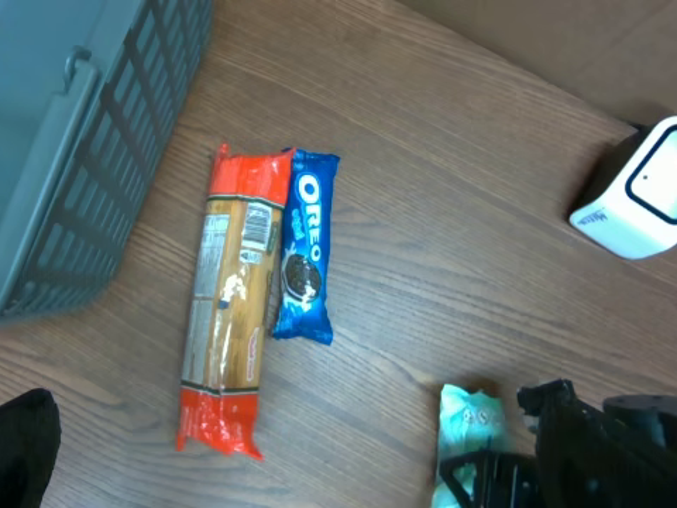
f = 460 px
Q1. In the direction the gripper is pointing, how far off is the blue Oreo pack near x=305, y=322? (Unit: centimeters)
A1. 29.7

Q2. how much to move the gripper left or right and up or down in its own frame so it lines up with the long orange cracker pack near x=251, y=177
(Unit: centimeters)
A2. left by 4.0, down by 5.5

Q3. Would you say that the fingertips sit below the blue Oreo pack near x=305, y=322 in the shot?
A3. yes

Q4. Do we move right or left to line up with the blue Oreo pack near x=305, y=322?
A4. right

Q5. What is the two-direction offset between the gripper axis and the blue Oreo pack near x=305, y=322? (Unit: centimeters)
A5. right by 1.2, down by 18.0

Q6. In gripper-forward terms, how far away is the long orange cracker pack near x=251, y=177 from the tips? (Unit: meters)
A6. 0.360

